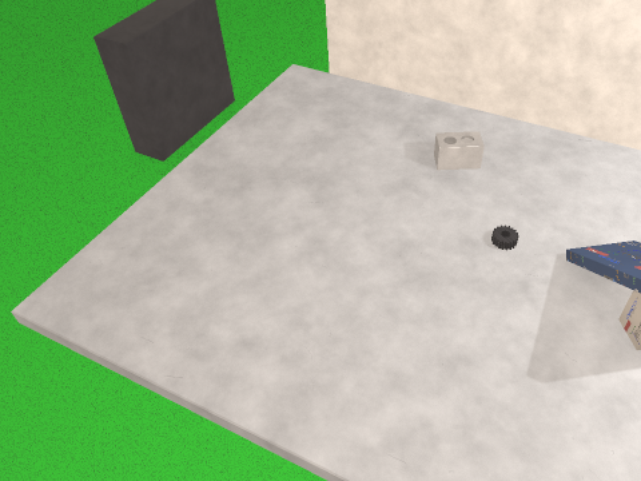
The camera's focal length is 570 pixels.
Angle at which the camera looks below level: 46 degrees
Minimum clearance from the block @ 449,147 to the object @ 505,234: 16 cm
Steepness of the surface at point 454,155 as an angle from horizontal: 90 degrees
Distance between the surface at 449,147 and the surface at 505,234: 19 cm
